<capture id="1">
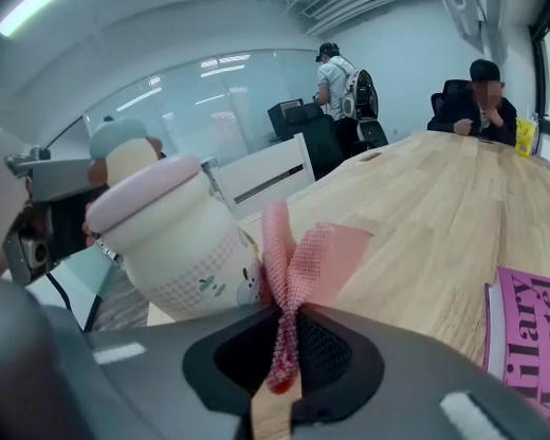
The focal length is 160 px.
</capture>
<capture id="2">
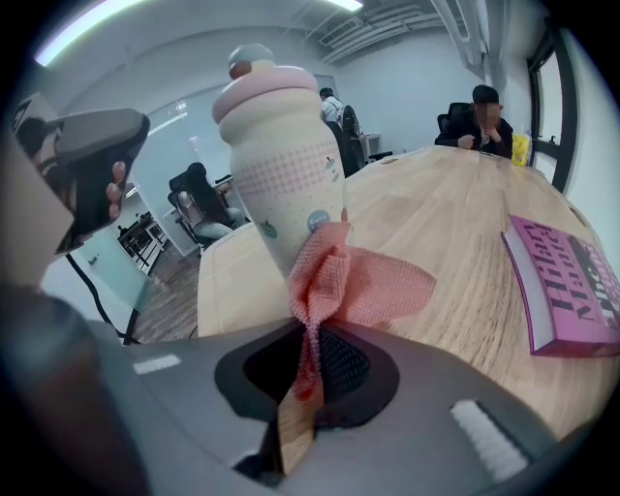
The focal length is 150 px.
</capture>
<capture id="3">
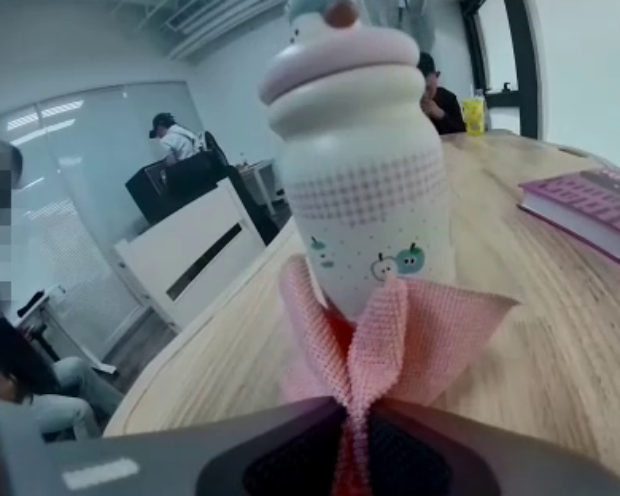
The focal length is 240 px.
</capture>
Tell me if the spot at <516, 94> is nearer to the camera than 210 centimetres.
yes
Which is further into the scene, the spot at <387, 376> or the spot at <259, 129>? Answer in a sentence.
Of the spot at <387, 376> and the spot at <259, 129>, the one sitting further away is the spot at <259, 129>.
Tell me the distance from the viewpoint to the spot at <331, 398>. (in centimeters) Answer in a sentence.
From the lens, the spot at <331, 398> is about 8.9 centimetres away.
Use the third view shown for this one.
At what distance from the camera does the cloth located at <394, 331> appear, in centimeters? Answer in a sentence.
From the lens, the cloth located at <394, 331> is about 9.4 centimetres away.
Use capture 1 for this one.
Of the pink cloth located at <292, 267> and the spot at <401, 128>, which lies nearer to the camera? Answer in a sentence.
From the camera's viewpoint, the closer of the pink cloth located at <292, 267> and the spot at <401, 128> is the pink cloth located at <292, 267>.
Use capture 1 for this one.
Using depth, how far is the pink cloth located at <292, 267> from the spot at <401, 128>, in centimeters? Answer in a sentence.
The pink cloth located at <292, 267> and the spot at <401, 128> sit about 362.3 centimetres from each other.
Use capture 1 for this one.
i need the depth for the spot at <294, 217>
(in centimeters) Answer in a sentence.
The camera sees the spot at <294, 217> at a depth of 30.6 centimetres.
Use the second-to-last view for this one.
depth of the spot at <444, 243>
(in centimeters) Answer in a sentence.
The spot at <444, 243> has a depth from the camera of 13.9 centimetres.
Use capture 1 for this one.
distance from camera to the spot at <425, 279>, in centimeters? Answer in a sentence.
The range from the camera to the spot at <425, 279> is 12.0 centimetres.
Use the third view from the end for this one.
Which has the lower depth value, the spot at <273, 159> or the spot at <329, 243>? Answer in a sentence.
The nearer to the camera, of the spot at <273, 159> and the spot at <329, 243>, is the spot at <329, 243>.
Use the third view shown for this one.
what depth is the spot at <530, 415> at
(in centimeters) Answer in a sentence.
The photo places the spot at <530, 415> at a depth of 7.1 centimetres.
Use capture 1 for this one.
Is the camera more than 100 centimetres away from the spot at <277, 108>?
yes
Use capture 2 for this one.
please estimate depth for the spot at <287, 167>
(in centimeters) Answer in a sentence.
The spot at <287, 167> lies at roughly 7.0 centimetres from the camera.
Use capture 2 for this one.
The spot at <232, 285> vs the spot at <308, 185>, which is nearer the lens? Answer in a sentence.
When the spot at <232, 285> and the spot at <308, 185> are compared by distance to the camera, the closer is the spot at <308, 185>.
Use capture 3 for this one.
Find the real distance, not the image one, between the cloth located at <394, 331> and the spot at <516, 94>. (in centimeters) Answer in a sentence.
The spot at <516, 94> lies at a distance from the cloth located at <394, 331> of about 180.6 centimetres.
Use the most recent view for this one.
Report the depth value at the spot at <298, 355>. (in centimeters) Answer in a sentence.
Looking through the camera, the spot at <298, 355> is about 17.6 centimetres away.
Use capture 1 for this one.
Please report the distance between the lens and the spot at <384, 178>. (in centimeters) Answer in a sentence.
The photo places the spot at <384, 178> at a depth of 32.0 centimetres.
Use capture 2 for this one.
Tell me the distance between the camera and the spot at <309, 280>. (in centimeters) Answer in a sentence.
The spot at <309, 280> appears at a camera distance of 10.6 centimetres.
